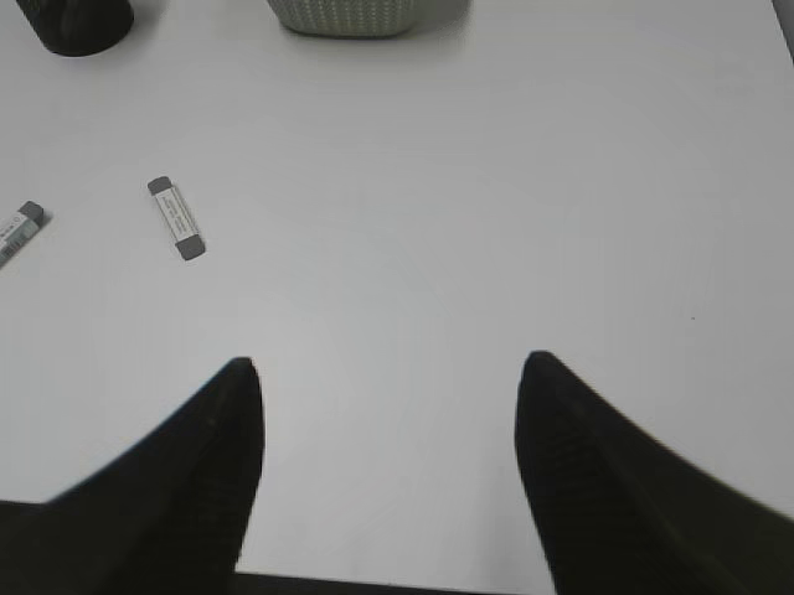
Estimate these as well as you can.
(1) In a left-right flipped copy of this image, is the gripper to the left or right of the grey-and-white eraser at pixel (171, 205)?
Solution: left
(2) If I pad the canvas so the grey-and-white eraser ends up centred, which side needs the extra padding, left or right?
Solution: left
